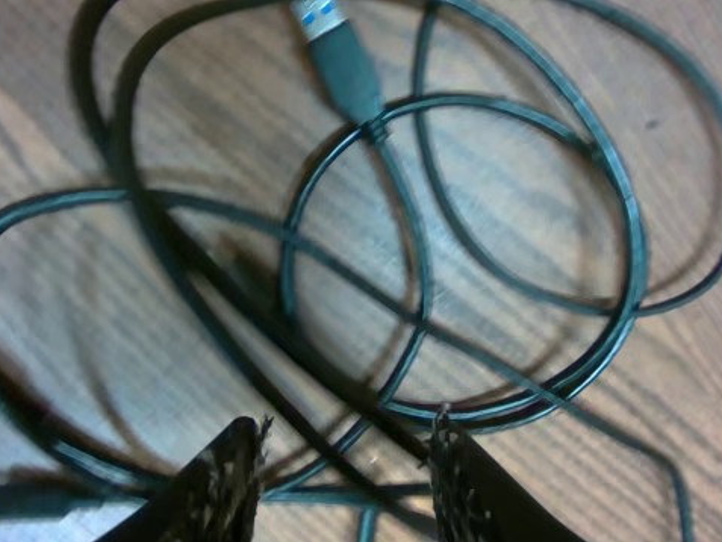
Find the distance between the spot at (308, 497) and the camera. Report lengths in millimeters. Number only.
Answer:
191
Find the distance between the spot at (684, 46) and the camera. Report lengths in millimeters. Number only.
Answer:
184
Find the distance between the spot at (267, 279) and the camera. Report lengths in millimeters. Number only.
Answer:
173
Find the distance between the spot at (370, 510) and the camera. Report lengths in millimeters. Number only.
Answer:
196
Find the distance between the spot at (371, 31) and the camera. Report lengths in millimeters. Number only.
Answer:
164
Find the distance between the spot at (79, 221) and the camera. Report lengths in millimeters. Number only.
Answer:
159
